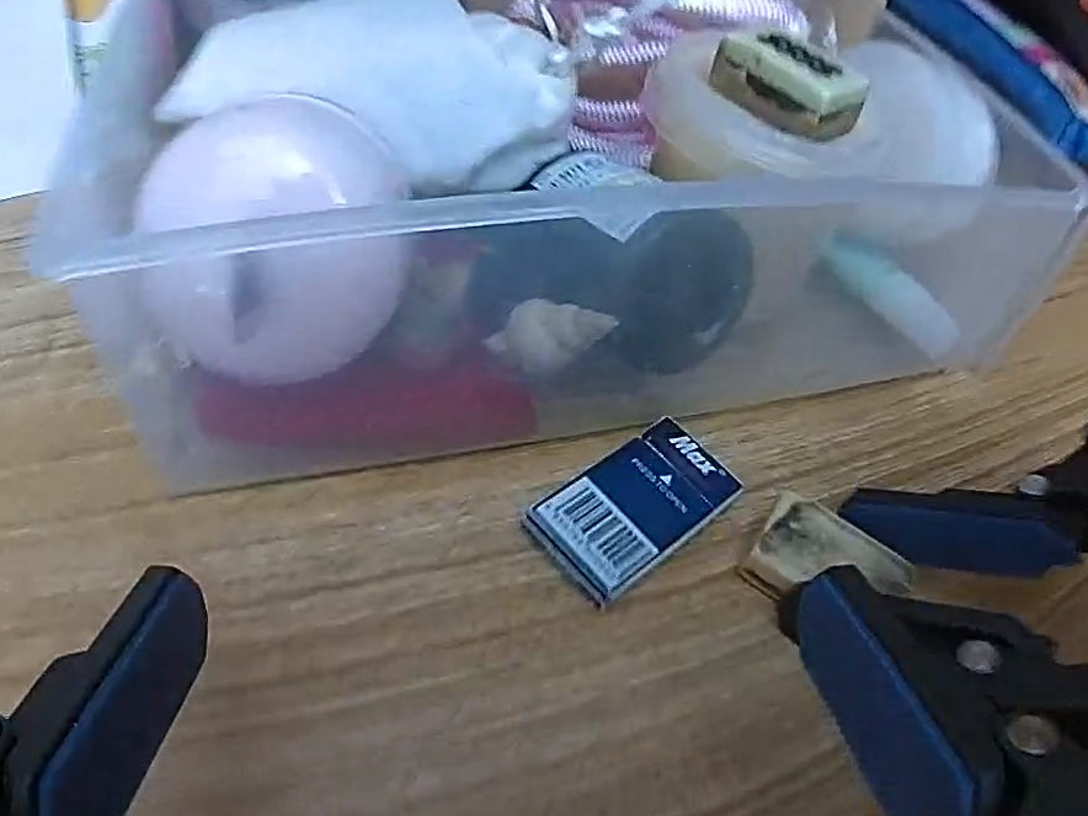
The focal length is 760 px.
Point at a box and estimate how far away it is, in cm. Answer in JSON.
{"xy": [965, 259], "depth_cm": 16.8}
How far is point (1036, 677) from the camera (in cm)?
9.3
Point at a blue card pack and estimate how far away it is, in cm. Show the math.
Pixel: (643, 499)
Edges: (598, 462), (670, 553)
Size in pixels = √((670 − 598)² + (553 − 462)²) = 116 px
True size ≈ 2.7 cm
Distance = focal length × true size ÷ size in pixels = 760 × 2.7 ÷ 116 = 17.7 cm
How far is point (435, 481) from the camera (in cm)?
17.3
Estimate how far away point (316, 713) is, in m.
0.13
